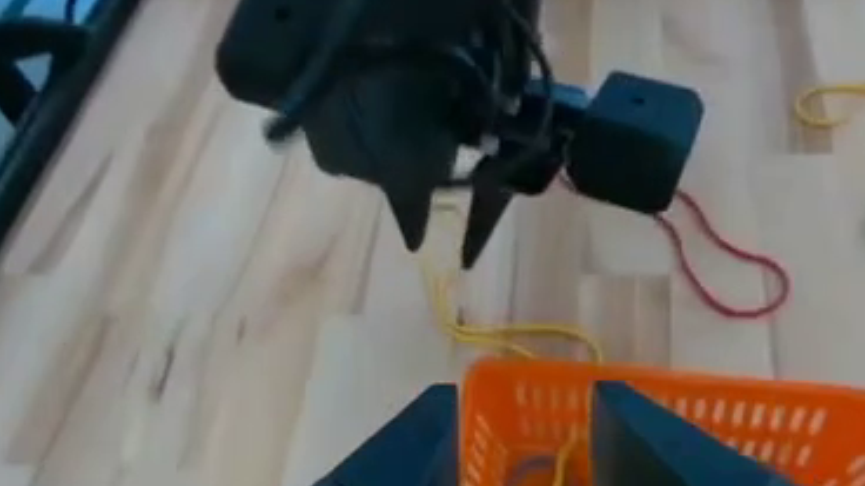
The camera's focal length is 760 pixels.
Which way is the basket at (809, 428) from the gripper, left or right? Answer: Right
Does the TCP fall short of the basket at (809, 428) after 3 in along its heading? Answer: Yes
